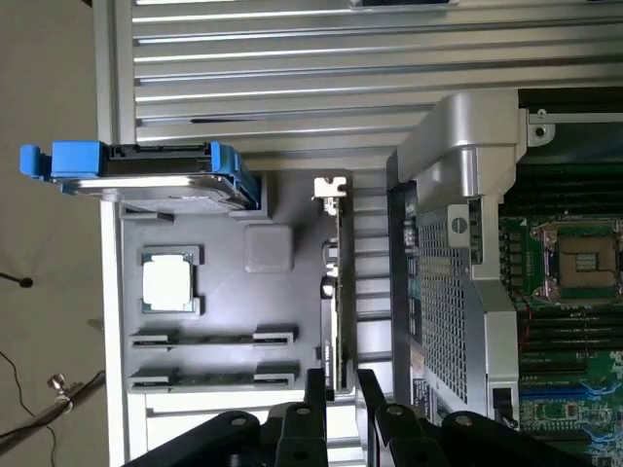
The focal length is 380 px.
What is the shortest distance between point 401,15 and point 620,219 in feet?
0.93

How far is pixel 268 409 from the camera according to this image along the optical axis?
0.36m

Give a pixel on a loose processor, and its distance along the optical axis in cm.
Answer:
(169,284), 34.5 cm

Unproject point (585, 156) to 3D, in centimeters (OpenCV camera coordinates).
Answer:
(24.1, -7.2, 33.2)

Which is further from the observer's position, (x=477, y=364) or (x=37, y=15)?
(x=37, y=15)

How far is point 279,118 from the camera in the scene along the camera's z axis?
0.37 meters

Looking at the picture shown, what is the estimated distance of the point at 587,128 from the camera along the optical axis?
220 millimetres

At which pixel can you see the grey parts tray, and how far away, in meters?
(225,291), 0.358 meters

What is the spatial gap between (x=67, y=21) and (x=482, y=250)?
1.58 metres

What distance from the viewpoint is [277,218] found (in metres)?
0.36

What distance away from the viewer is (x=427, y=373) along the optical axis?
0.30 meters

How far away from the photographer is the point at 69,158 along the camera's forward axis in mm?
208

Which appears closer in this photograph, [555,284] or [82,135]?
[555,284]

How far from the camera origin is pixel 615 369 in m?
0.35

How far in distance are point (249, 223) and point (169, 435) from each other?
0.21m

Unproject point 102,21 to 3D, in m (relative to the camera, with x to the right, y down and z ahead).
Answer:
(-0.205, -0.213, 0.373)

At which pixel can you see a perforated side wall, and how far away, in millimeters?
[444, 311], 260 millimeters

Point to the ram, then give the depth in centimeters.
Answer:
(216, 341), 34.9 centimeters

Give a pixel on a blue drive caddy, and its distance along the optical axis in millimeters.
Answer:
(147,165), 214 millimeters

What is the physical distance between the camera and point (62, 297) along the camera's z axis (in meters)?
1.23

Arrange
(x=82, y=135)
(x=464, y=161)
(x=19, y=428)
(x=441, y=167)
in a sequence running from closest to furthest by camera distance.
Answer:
(x=464, y=161) → (x=441, y=167) → (x=19, y=428) → (x=82, y=135)

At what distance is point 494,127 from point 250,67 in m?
0.26
